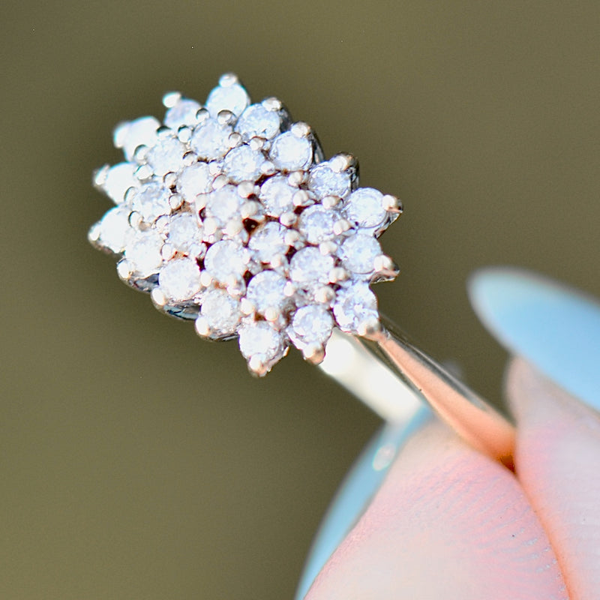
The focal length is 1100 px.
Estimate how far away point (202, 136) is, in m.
0.04
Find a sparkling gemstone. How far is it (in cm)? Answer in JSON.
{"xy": [355, 306], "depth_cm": 3.9}
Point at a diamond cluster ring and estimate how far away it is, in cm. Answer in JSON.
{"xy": [265, 241], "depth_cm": 3.9}
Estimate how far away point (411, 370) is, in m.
0.04
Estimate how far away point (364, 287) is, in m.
0.04
